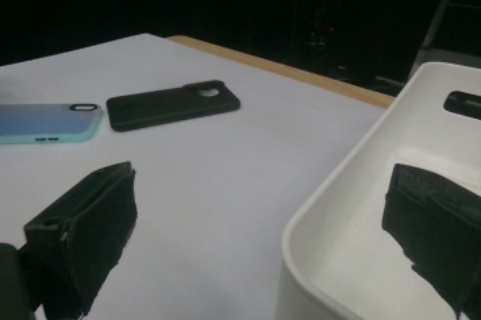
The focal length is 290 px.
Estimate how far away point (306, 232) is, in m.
0.134
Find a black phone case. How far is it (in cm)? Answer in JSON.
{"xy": [170, 104], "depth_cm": 37.3}
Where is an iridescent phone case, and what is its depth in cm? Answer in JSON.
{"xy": [23, 123], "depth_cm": 34.0}
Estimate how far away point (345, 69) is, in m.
2.036
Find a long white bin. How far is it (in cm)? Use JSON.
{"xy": [327, 196], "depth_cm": 13.8}
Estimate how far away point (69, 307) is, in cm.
6.4
